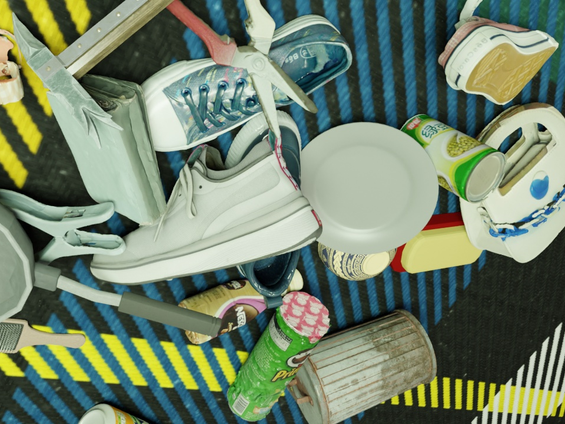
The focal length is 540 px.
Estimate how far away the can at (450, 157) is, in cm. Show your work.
Edges: (400, 129), (501, 178)
Physical size parallel to the image plane ≈ 13.5 cm
Size in the image = √((501 - 400)² + (178 - 129)²) = 112 px
Depth = focal length · physical size / size in the image = 540 · 13.5 / 112 = 65.1 cm
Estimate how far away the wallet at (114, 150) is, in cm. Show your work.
Edges: (86, 75), (150, 224)
Physical size parallel to the image plane ≈ 15.1 cm
Size in the image = √((150 - 86)² + (224 - 75)²) = 162 px
Depth = focal length · physical size / size in the image = 540 · 15.1 / 162 = 50.3 cm
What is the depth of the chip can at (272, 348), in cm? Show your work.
Edges: (315, 297), (242, 418)
Physical size parallel to the image plane ≈ 19.8 cm
Size in the image = √((315 - 242)² + (418 - 297)²) = 141 px
Depth = focal length · physical size / size in the image = 540 · 19.8 / 141 = 75.8 cm
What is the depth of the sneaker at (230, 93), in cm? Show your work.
Edges: (147, 119), (346, 42)
Physical size parallel to the image plane ≈ 20.9 cm
Size in the image = √((346 - 147)² + (119 - 42)²) = 213 px
Depth = focal length · physical size / size in the image = 540 · 20.9 / 213 = 53.0 cm
